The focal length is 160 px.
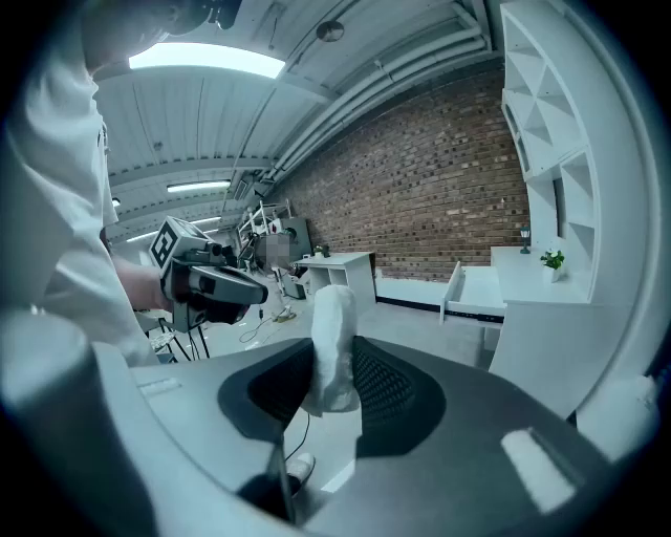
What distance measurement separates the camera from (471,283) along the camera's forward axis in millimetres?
838

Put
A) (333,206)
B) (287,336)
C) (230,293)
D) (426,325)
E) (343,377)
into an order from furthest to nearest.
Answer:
(333,206) > (287,336) > (426,325) > (230,293) > (343,377)

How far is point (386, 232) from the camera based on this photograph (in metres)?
1.945

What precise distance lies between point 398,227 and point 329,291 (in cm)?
190.4

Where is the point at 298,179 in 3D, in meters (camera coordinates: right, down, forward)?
(-0.765, -1.714, 2.956)

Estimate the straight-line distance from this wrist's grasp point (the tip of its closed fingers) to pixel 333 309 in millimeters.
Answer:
22

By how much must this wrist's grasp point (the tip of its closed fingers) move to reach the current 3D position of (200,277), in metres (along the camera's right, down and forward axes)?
(-0.169, -0.035, 0.062)

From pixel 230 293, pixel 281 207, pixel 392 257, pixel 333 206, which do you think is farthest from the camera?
pixel 281 207

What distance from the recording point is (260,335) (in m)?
1.887

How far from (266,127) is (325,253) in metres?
2.259

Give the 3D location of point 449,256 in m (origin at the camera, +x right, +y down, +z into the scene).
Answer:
(1.198, -0.079, 1.461)

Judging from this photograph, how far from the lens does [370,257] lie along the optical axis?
7.321 ft

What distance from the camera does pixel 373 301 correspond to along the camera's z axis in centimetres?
218.5

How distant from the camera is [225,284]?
0.170 m

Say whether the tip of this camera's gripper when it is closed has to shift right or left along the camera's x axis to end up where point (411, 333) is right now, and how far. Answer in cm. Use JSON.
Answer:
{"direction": "right", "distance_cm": 77.3}

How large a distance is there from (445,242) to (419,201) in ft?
1.685

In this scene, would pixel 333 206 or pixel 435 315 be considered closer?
pixel 435 315

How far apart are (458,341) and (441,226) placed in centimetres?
113.4

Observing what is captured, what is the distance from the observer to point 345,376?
3.71 inches

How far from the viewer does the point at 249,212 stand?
3.683 meters

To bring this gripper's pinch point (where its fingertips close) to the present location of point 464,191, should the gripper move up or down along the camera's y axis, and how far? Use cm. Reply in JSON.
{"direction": "up", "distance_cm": 74.2}

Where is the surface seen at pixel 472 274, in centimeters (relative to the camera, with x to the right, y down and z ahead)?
(96.2, 7.3, 91.0)

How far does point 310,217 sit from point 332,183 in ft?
2.865

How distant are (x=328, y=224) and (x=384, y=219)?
42.02 inches

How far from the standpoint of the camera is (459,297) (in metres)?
0.739

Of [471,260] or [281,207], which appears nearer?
[471,260]

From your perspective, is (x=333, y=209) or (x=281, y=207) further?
(x=281, y=207)
